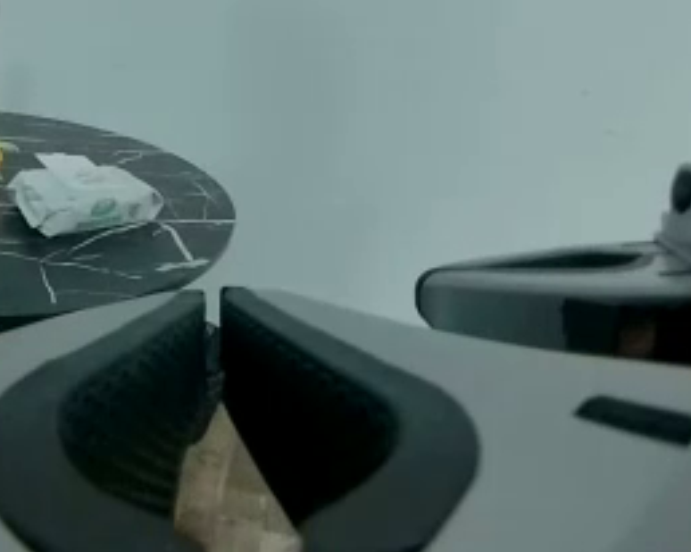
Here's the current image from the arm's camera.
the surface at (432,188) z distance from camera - 99.4 cm.
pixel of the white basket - Not found.
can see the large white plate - No.
